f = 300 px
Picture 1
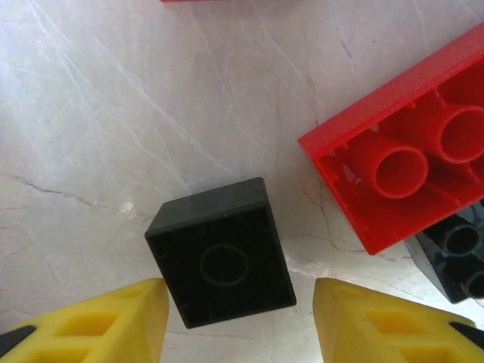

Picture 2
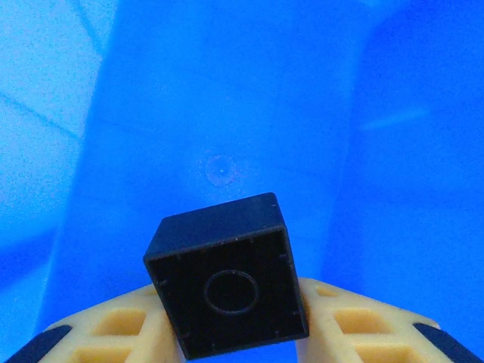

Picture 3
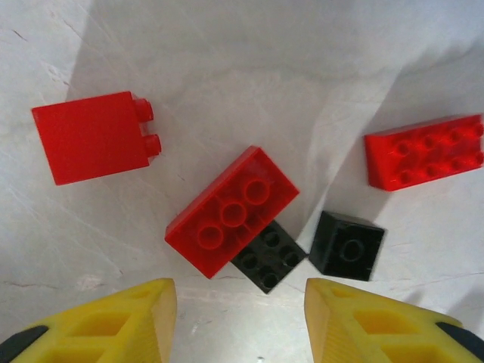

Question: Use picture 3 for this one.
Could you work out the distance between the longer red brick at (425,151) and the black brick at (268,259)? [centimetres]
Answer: 10.3 cm or so.

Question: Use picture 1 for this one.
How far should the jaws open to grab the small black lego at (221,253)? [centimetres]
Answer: Around 3.2 cm across.

